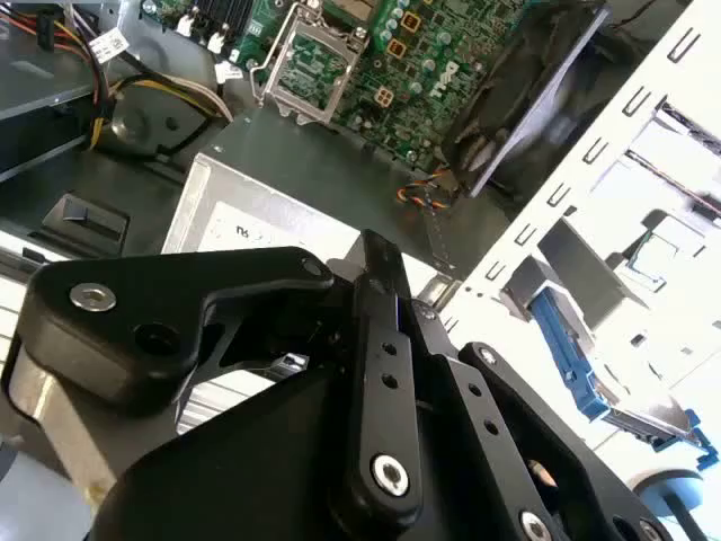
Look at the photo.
From the camera's viewpoint, is point (291, 251) closer in than point (620, 441)? True or false? Answer: true
What is the depth value of point (531, 521)? Reply in plain English. Answer: From the lens, point (531, 521) is about 2.5 inches away.
Distance from camera to point (325, 237) minus distance to point (357, 313): what is it? Reply in plain English. Answer: Seen from the camera, point (325, 237) lies further off than point (357, 313) by about 4.6 inches.
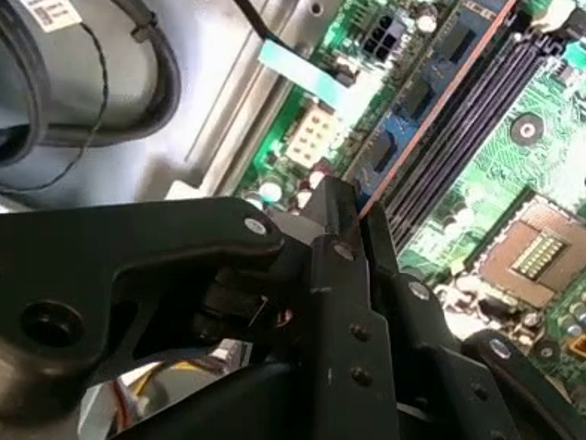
From the camera's viewpoint, is point (121, 248) closer in than point (237, 166)? True or false? Answer: true
What is the depth value of point (549, 78)? Reply in plain English. Answer: From the lens, point (549, 78) is about 7.9 inches away.
Distance from camera to point (273, 257) minus distance to point (389, 376): what is it? Reply in plain English. Answer: Seen from the camera, point (273, 257) lies further off than point (389, 376) by about 1.0 inches.
